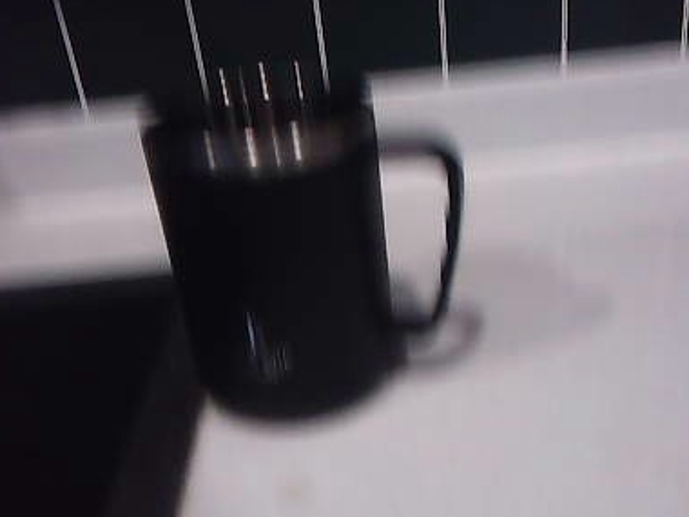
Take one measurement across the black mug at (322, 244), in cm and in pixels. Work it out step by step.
Real span ≈ 12.8 cm
Edges: (287, 94), (359, 396)
Span in pixels = √((359 - 287)² + (396 - 94)²) = 310 px
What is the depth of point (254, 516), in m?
0.277
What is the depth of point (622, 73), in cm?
52.6
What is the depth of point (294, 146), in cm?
27.1
